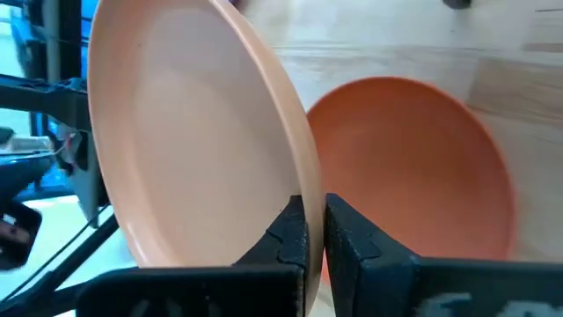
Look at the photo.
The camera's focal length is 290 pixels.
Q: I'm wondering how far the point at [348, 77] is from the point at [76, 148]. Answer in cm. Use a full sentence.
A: The vector from the point at [76, 148] to the point at [348, 77] has a length of 85.6 cm.
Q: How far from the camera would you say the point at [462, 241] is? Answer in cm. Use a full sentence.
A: The photo places the point at [462, 241] at a depth of 20.9 cm.
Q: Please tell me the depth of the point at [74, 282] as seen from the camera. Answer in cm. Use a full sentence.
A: The range from the camera to the point at [74, 282] is 52.7 cm.
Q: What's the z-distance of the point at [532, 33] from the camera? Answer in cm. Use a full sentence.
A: The z-distance from the camera to the point at [532, 33] is 18.2 cm.
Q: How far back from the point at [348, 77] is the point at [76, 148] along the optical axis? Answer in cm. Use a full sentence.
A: Taking the point at [348, 77] as the reference, the point at [76, 148] is farther away by 53.5 cm.
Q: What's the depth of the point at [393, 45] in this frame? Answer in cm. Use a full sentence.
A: In camera coordinates, the point at [393, 45] has a depth of 24.6 cm.
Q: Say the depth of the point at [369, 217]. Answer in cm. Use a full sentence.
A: The distance from the camera to the point at [369, 217] comes out to 26.3 cm.
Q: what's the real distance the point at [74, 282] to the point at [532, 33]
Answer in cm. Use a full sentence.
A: The distance of the point at [74, 282] from the point at [532, 33] is about 72.4 cm.
